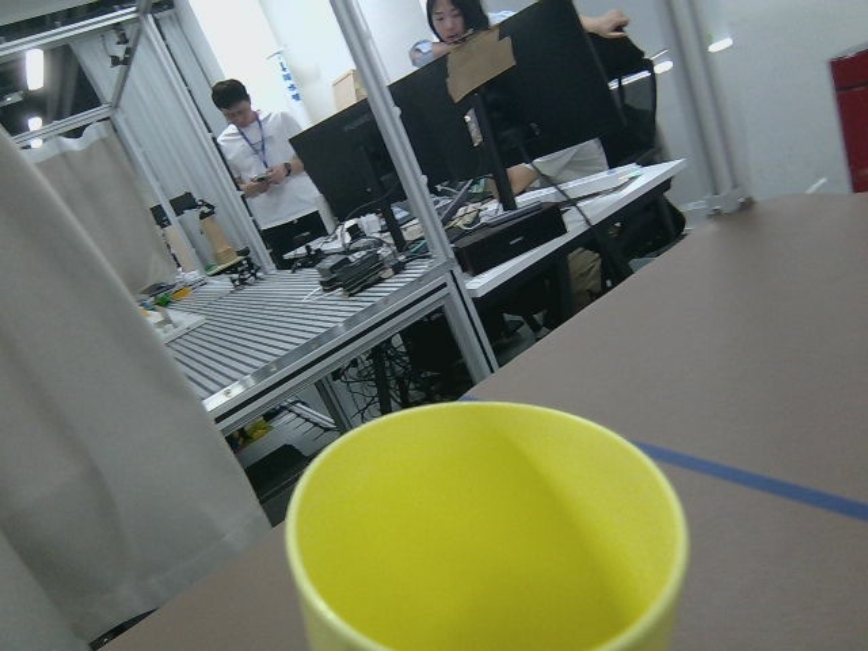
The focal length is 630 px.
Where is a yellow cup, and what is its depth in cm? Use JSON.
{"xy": [456, 525], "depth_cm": 15.7}
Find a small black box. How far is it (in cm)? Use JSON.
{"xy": [490, 244], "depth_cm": 137.9}
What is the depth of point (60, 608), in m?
0.850
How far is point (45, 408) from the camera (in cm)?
87.5
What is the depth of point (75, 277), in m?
0.815
